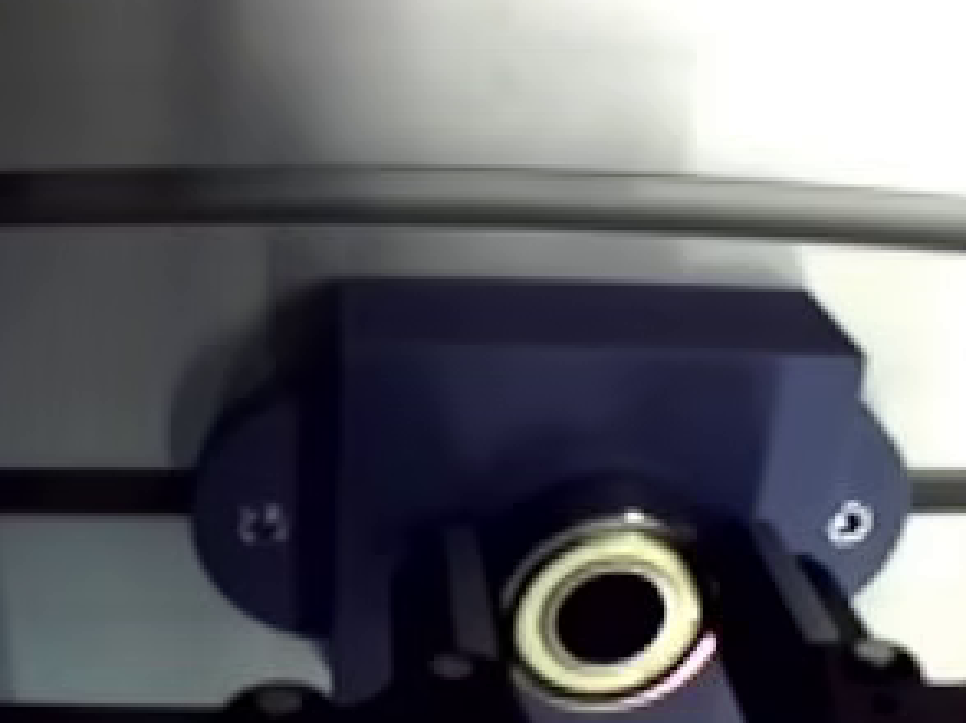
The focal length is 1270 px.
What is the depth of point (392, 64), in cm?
17.0
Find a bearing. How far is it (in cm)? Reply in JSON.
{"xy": [609, 622], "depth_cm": 17.9}
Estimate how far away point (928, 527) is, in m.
0.216
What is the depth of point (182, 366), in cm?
19.1
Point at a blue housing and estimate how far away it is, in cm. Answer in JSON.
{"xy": [583, 379], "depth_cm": 16.9}
